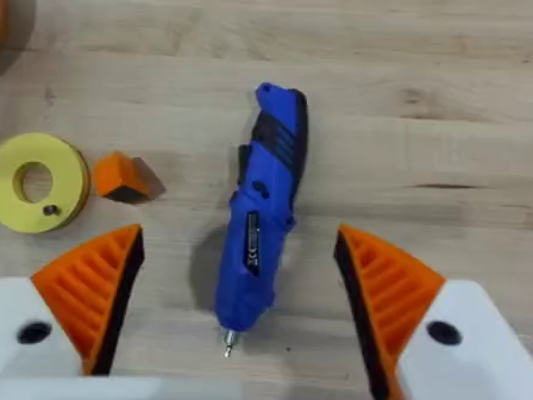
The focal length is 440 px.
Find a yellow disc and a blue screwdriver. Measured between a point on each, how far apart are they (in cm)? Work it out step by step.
Yellow disc: at (26, 149), depth: about 38.5 cm
Blue screwdriver: at (273, 156), depth: about 35.2 cm
Offset across the image: about 21.4 cm
Depth offset = 38.5 - 35.2 = 3.3 cm
Distance = sqrt(offset across the image^2 + depth offset^2) = sqrt(21.4^2 + 3.3^2) = 21.7 cm
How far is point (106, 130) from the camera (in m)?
0.399
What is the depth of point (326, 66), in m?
0.392
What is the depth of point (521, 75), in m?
0.383
